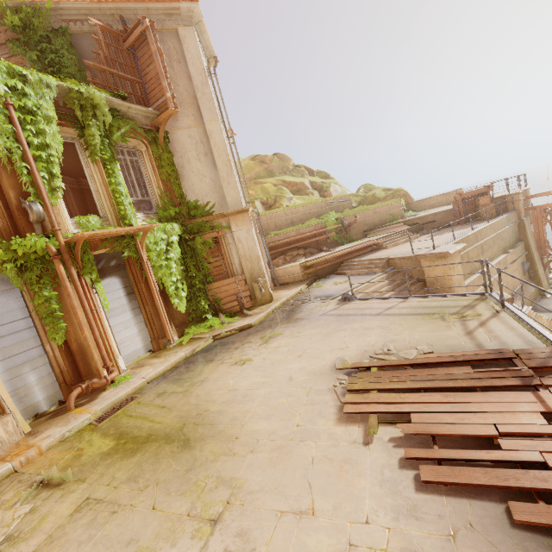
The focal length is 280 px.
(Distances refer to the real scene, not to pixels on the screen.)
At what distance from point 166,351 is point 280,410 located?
623cm

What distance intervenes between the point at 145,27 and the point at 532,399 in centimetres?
1497

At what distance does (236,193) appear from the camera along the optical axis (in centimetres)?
1261

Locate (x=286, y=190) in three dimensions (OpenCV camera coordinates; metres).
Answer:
(1.08, -8.61, 27.69)

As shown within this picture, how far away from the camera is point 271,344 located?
8.42 metres

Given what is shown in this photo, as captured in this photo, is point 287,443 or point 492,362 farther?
point 492,362

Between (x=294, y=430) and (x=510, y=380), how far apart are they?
11.2ft

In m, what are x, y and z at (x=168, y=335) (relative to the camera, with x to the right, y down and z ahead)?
(-4.05, 2.23, 10.41)

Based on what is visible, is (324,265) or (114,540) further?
(324,265)

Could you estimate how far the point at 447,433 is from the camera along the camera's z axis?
3.60m

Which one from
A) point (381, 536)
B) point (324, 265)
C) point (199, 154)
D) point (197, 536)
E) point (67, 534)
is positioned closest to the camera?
point (381, 536)

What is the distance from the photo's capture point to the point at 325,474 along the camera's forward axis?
361cm

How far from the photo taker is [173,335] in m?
10.8

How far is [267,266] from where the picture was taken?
16.2 m

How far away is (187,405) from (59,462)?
2.49 m

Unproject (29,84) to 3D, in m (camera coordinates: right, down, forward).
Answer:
(-6.74, -5.25, 7.55)

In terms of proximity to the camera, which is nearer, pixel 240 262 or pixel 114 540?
pixel 114 540

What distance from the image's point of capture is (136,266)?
9.97 metres

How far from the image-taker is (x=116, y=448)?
5.38m

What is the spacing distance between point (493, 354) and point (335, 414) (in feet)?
9.99

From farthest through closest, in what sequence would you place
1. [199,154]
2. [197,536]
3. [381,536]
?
[199,154] → [197,536] → [381,536]

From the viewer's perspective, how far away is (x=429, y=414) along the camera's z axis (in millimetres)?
3979

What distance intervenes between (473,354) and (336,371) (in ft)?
8.45
